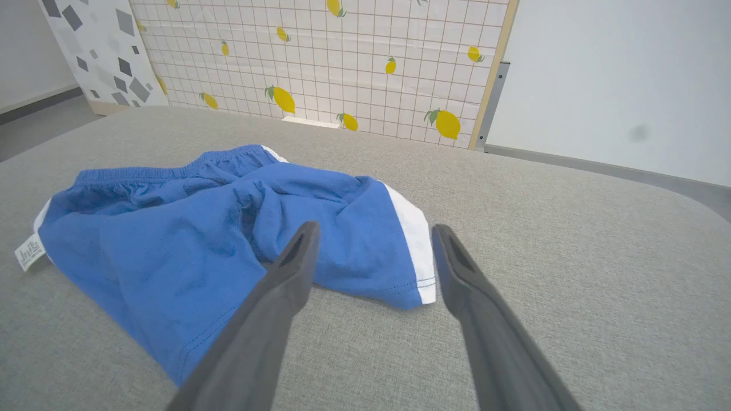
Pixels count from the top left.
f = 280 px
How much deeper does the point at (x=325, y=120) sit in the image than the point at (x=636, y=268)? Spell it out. seven hundred sixty-four millimetres
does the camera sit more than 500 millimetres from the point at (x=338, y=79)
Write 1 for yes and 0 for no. 1
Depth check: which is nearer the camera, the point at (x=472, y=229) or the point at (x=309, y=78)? the point at (x=472, y=229)
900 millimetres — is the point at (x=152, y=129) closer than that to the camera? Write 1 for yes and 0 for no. 1
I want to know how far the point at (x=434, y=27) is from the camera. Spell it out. seven hundred sixty-eight millimetres
